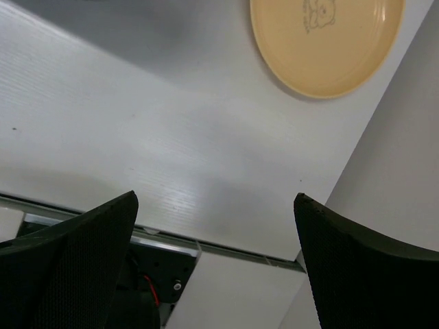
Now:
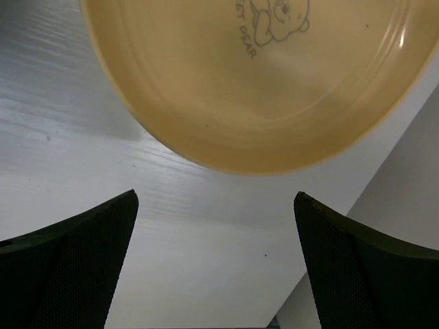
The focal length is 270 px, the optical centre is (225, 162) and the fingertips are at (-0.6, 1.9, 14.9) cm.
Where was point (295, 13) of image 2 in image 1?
[328, 14]
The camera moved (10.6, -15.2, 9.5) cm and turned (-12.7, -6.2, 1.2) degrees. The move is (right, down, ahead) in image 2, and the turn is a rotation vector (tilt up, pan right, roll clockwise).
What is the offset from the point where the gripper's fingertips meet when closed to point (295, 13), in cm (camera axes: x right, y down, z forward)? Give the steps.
Match in image 1: (328, 14)
Lens distortion: small
With the camera's turn undone = (328, 14) rotated by (12.7, 6.2, -1.2) degrees = (381, -91)
Parallax in y = -91 - 13 = -104 px
Pixels from centre = -91 - 162 = -253 px
Depth = (focal length · move down - pixels from centre · move ahead) / parallax = (270 · (-15.2) - (-253) · 9.5) / (-104) = (-4104 - (-2403.5)) / (-104) = -1700.5 / (-104) = 16.4 cm
Right of the camera = (x - centre x) · depth / focal length = (295 - 225) · 16.4 / 270 = 4.3 cm
Down from the camera = (y - centre y) · depth / focal length = (13 - 162) · 16.4 / 270 = -9.1 cm
Offset = (right, down, depth) - fingertips = (4.3, -9.1, 16.4) - (-0.6, 1.9, 14.9) = (4.9, -11.0, 1.5) cm
Would closing now pinch that exact spot? no
